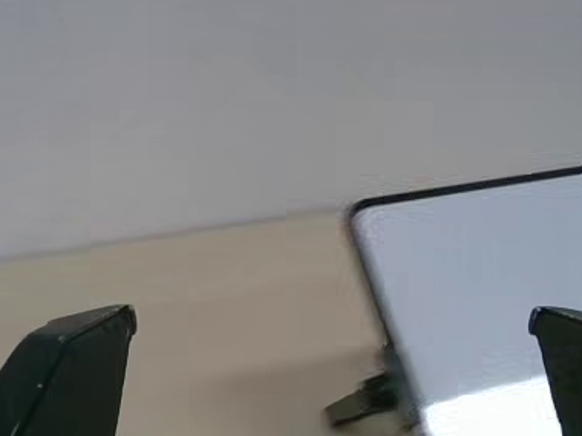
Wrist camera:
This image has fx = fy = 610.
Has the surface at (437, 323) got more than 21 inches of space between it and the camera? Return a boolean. false
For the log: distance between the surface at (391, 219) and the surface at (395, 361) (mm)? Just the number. 68
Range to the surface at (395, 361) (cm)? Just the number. 24.3
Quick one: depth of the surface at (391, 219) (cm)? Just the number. 27.8
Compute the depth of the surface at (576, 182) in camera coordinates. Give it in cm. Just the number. 30.3
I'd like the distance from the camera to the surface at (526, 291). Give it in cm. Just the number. 26.7
